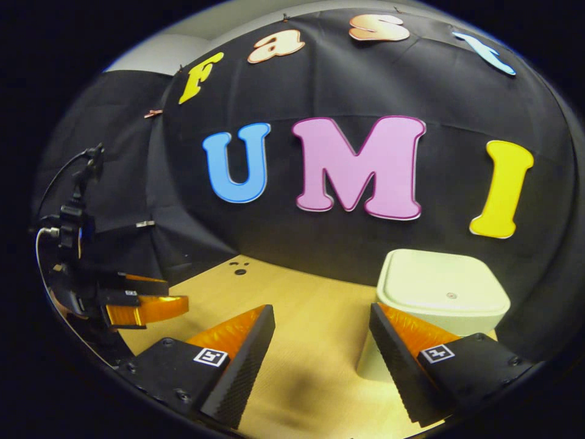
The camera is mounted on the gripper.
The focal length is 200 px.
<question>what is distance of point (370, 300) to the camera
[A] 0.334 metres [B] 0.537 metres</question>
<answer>B</answer>
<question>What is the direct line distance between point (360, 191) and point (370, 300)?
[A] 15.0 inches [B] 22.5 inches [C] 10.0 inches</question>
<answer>A</answer>
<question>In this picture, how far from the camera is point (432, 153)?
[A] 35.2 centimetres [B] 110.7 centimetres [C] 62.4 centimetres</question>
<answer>A</answer>
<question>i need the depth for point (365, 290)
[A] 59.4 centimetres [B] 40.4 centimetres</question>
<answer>A</answer>
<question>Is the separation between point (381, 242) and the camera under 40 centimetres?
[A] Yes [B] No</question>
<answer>B</answer>
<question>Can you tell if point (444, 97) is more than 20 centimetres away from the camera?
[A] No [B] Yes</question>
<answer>B</answer>
